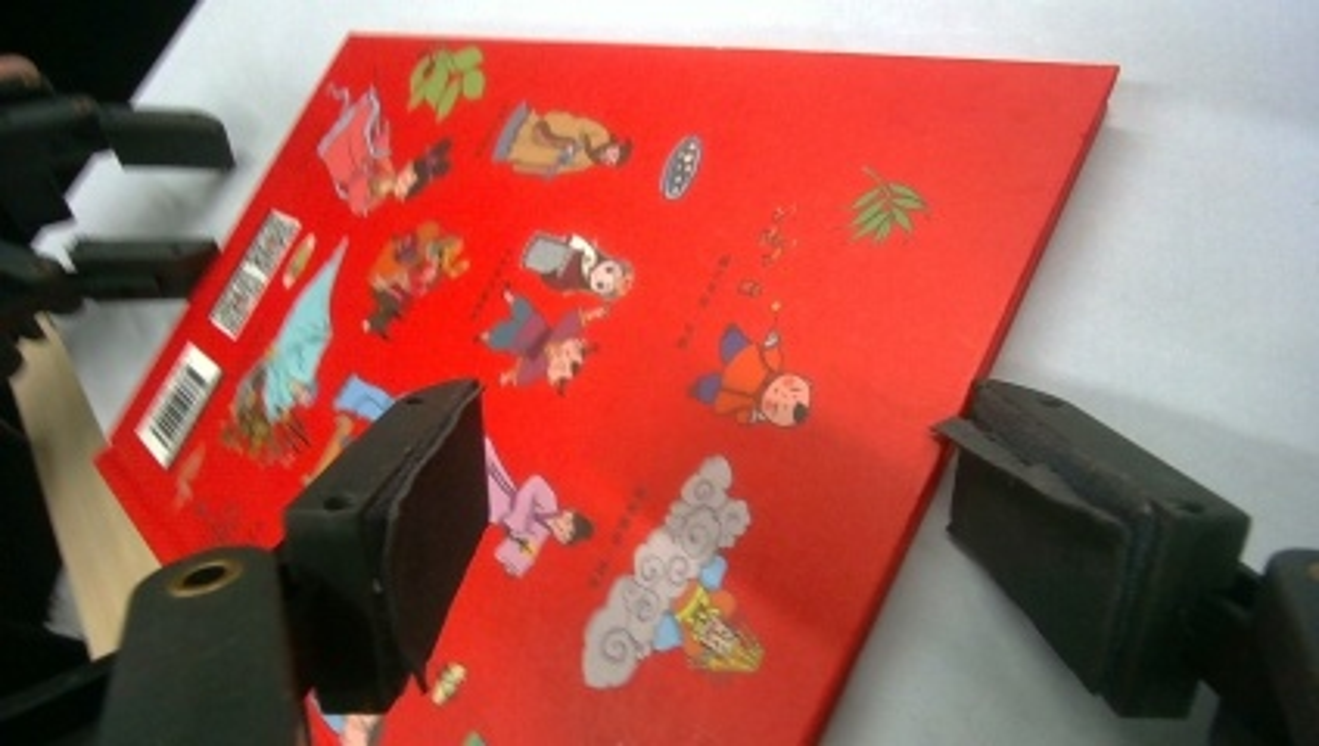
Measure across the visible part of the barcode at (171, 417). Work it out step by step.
Actual size ≈ 3.5 cm
Endpoints: (150, 453), (207, 357)
Size in the image = √((207 - 150)² + (453 - 357)²) = 112 px
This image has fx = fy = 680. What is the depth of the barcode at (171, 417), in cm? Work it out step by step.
Depth = focal length · actual size / size in the image = 680 · 3.5 / 112 = 21.2 cm
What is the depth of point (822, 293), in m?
0.102
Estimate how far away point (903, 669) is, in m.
0.099
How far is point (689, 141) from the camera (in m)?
0.139
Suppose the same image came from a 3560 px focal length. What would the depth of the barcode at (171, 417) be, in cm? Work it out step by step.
Depth = focal length · actual size / size in the image = 3560 · 3.5 / 112 = 111.2 cm
